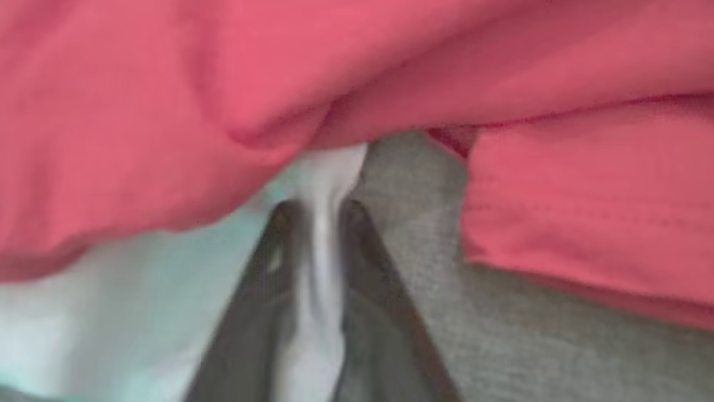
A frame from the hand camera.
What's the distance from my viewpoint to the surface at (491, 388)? 3 in
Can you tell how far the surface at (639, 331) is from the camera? 3 in
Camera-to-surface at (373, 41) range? 3 in
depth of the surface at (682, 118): 3 in
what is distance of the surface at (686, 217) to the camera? 3 in
